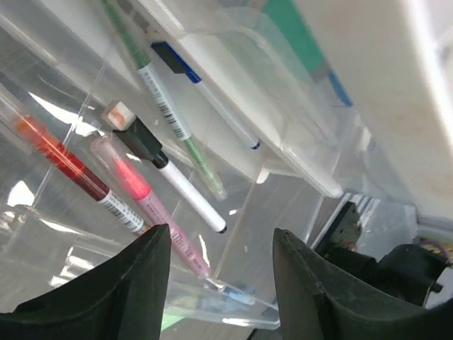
From which side should air be blown at the green marker at (x=143, y=64) to move it away from the photo's middle, right or left?
right
If this picture were rotated 90 degrees clockwise, which of the green marker at (x=143, y=64) or the pen at (x=129, y=129) would be further left?
the pen
Suppose someone pokes the green marker at (x=143, y=64) so it slides left in the picture; does it go away from the centre or toward the centre of the frame?
away from the centre
